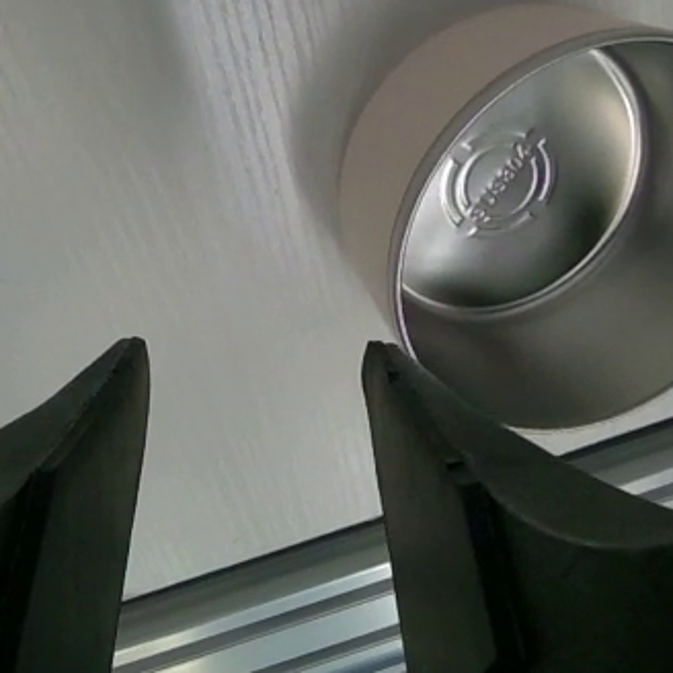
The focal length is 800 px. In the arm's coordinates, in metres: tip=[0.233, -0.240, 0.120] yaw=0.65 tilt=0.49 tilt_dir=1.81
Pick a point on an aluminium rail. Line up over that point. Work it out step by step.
Aluminium rail: at (355, 604)
Spot straight below the gripper: (191, 177)
Offset right in the image ≈ 0.065 m
Offset up in the image ≈ -0.197 m
Image right, in the arm's axes = (cos(yaw), sin(yaw)) = (cos(0.65), sin(0.65)) = (0.796, 0.605)
Image up, in the arm's axes = (-sin(yaw), cos(yaw)) = (-0.605, 0.796)
Move = offset right × image right + offset up × image up = 0.065 × (0.796, 0.605) + (-0.197) × (-0.605, 0.796) = (0.171, -0.117) m
New position = tip + move = (0.233, -0.240) + (0.171, -0.117) = (0.404, -0.357) m
Length of the move = √(0.171² + (-0.117)²) = 0.207 m
Lined up to begin with (within 0.02 m)? 0.207 ≥ 0.02, so no
